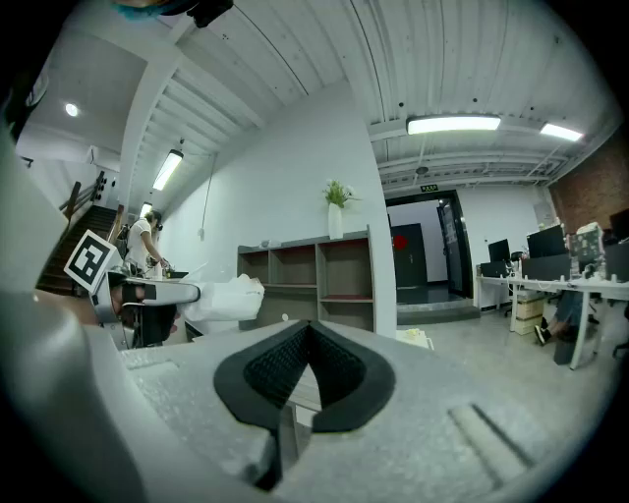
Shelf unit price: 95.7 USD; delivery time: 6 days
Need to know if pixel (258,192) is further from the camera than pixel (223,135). no
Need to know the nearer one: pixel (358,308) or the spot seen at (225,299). The spot seen at (225,299) is closer.
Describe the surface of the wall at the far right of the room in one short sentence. The wall at the far right has a reddish-brown brick texture.
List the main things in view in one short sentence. In view are a gripper, a shelf unit, a vase of flowers, a staircase, a doorway, ceiling lights, desks with monitors, and people.
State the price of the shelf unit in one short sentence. The shelf unit costs 95.7 USD.
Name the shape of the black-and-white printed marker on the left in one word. Square
